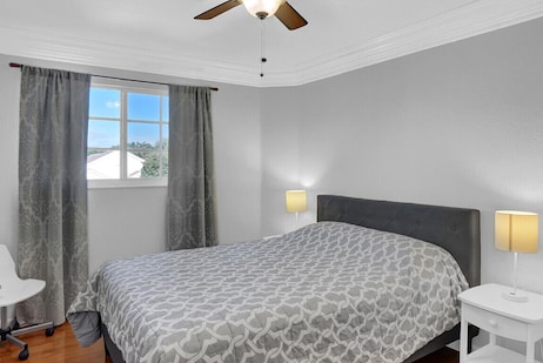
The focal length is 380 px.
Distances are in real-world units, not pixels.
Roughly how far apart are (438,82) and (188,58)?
250 centimetres

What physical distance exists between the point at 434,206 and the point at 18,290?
11.0 ft

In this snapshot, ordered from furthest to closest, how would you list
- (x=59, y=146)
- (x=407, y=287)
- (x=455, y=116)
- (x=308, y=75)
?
(x=308, y=75) > (x=59, y=146) > (x=455, y=116) > (x=407, y=287)

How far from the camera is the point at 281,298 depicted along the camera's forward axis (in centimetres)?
209

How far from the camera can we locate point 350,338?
2108 millimetres

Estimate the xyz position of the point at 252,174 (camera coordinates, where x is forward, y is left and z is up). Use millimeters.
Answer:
(4591, 227, 86)

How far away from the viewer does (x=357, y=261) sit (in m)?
2.83

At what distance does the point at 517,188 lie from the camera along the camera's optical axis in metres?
2.54

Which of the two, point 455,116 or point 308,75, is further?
point 308,75

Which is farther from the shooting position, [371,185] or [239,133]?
[239,133]

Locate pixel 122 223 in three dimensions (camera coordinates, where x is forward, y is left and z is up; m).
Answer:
(3.89, 1.48, -0.42)

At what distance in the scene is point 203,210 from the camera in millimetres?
4144

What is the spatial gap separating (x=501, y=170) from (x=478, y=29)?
3.41 ft

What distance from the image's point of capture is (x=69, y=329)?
11.3 ft

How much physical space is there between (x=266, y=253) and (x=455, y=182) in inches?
63.1

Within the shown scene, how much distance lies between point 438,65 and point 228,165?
244 cm

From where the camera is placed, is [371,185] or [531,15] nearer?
[531,15]

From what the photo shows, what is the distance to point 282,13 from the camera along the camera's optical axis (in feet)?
7.37

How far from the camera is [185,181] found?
4.11 m

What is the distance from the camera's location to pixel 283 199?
4.52 m

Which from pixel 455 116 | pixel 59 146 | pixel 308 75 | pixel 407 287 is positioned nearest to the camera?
pixel 407 287

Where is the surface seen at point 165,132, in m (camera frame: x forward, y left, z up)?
(4.14, 1.14, 0.53)

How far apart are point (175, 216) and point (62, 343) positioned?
146cm
